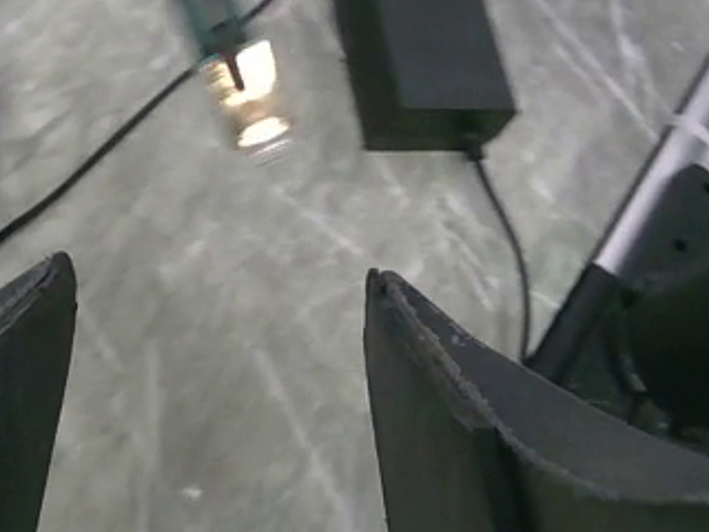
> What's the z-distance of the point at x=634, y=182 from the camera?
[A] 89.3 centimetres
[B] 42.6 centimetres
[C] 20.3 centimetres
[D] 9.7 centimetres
[B]
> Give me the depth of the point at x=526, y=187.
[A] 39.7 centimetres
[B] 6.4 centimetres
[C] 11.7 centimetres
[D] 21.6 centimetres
[A]
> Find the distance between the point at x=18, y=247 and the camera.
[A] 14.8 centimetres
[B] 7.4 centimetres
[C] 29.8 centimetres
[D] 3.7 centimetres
[C]
